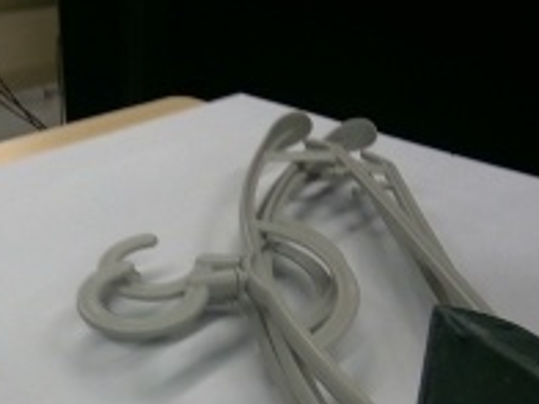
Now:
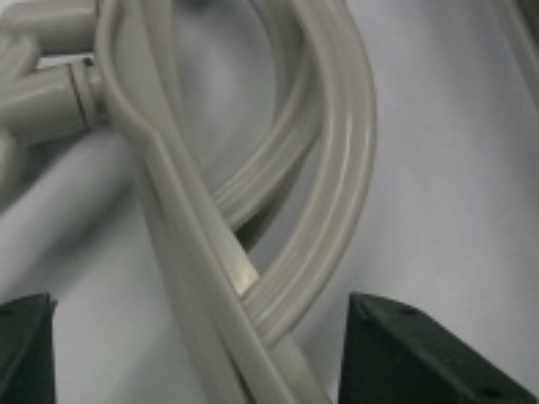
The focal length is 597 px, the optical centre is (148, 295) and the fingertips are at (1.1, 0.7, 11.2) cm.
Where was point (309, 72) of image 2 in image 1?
[332, 287]
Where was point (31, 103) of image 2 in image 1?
[218, 277]
